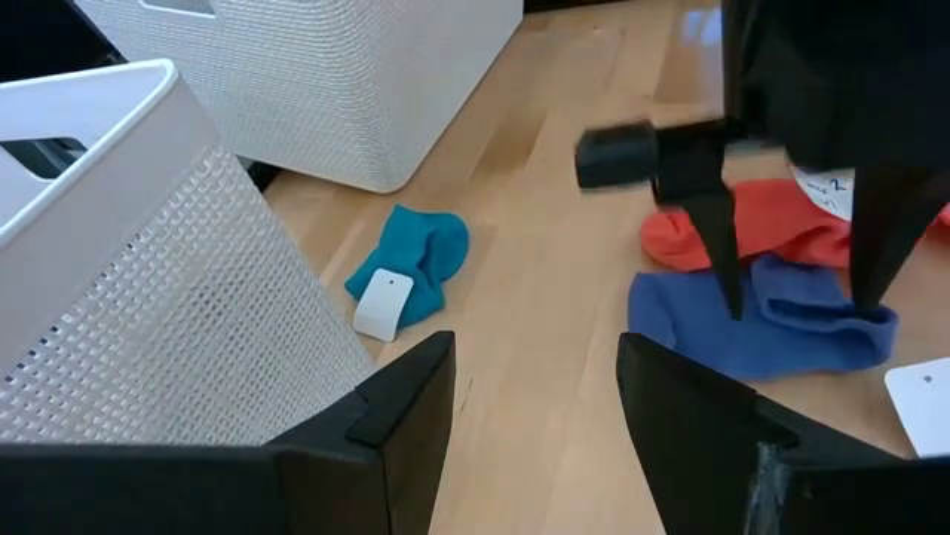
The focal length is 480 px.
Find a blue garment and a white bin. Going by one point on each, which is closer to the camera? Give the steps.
Blue garment: at (803, 333), depth ≈ 25.4 cm
White bin: at (180, 342), depth ≈ 16.8 cm
Depths: 16.8 < 25.4
Closer to the camera: white bin
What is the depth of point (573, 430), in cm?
26.5
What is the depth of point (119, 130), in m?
0.138
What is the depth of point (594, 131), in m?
0.192
